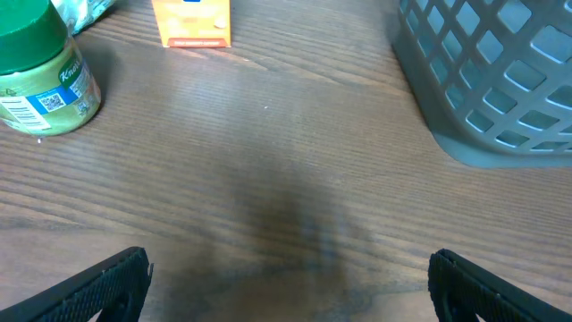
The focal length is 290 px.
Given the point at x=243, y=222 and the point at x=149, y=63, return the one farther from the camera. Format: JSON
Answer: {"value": "point at x=149, y=63"}
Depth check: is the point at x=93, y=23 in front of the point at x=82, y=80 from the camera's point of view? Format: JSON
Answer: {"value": false}
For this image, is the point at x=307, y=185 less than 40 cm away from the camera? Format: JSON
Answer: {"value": true}
